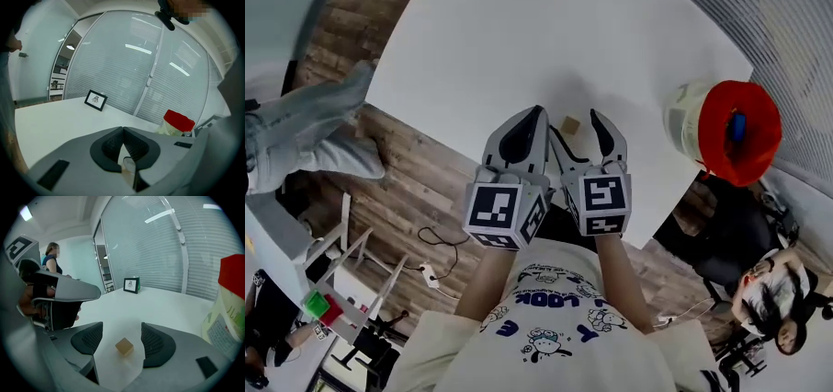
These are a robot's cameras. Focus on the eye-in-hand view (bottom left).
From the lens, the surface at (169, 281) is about 36.2 cm away.
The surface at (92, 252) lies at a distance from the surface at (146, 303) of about 202.5 cm.
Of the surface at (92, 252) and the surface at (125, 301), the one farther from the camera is the surface at (92, 252).
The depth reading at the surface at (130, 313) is 23.7 cm.
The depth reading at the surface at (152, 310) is 21.9 cm.
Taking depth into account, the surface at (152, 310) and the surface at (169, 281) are 30.9 cm apart.
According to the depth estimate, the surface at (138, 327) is 16.7 cm from the camera.
